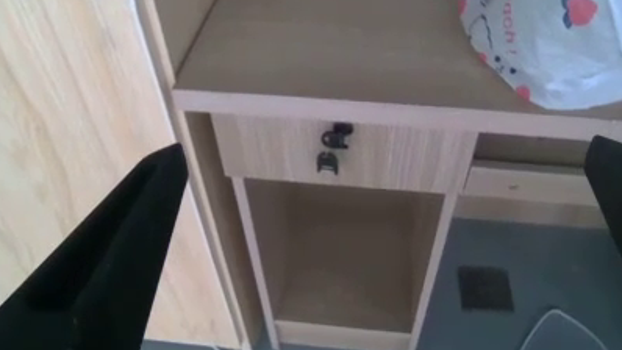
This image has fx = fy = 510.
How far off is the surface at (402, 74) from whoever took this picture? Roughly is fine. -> 54 cm
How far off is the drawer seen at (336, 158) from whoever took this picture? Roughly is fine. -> 56 cm
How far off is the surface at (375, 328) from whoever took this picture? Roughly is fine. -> 93 cm
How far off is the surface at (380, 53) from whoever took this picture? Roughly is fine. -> 56 cm
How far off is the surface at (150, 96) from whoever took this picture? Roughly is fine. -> 53 cm
